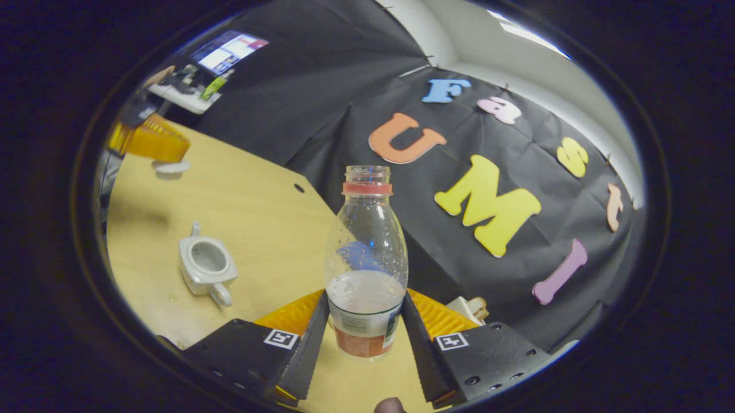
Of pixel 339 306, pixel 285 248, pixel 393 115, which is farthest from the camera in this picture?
pixel 393 115

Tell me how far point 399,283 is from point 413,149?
2.779 feet

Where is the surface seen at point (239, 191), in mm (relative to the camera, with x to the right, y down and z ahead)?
(-375, -64, 432)

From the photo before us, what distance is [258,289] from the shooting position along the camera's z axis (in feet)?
0.802

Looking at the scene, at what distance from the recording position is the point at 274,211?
0.501m

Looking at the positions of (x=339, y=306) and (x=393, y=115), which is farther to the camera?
(x=393, y=115)

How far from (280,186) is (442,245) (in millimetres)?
675

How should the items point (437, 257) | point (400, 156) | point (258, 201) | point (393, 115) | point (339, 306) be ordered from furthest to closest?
point (393, 115) → point (400, 156) → point (437, 257) → point (258, 201) → point (339, 306)

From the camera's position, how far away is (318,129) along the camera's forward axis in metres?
1.048

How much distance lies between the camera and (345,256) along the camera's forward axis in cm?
10.8

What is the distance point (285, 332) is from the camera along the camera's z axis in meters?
0.065

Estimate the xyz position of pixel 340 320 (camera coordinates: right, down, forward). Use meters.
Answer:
(-0.021, 0.091, 0.112)

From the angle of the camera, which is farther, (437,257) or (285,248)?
(437,257)

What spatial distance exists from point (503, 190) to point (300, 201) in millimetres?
832

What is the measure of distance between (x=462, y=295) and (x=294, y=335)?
0.673m

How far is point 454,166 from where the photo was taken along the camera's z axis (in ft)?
2.401

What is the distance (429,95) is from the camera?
0.959 m

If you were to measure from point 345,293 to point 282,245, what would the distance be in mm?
362

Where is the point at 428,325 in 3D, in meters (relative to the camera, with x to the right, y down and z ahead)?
(0.033, 0.074, 0.082)

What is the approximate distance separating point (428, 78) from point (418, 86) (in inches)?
6.78

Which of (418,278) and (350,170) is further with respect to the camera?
(418,278)

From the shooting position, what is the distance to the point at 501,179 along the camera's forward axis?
2.044 feet

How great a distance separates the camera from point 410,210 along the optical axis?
2.392 ft
